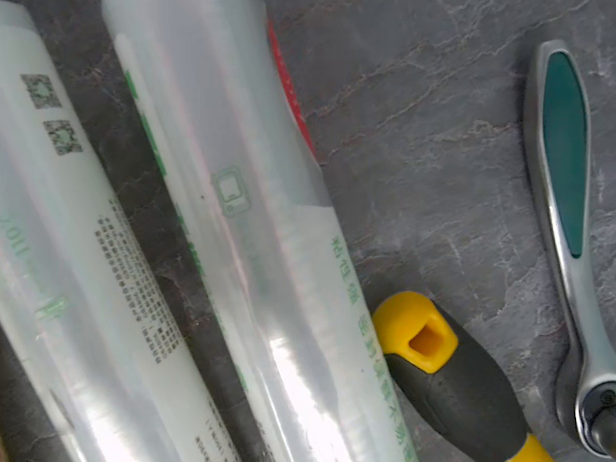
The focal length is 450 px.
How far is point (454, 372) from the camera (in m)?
0.15
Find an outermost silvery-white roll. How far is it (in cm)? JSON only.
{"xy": [182, 5], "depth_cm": 12.8}
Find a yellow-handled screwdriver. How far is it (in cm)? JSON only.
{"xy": [455, 385], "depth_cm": 15.5}
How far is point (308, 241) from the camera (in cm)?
13.7
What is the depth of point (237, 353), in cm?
14.6
